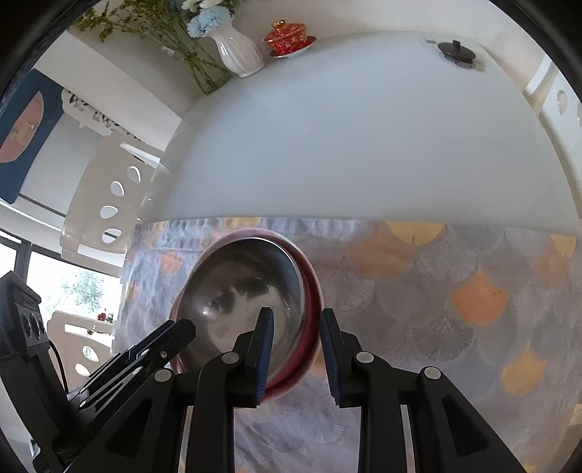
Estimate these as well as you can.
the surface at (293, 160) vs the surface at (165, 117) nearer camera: the surface at (293, 160)
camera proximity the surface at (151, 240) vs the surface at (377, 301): the surface at (377, 301)
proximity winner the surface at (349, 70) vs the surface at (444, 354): the surface at (444, 354)
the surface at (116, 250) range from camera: 0.432 meters
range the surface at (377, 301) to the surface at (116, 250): 0.566 meters
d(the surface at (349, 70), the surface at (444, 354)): 0.381 meters
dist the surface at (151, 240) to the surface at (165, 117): 0.380 meters
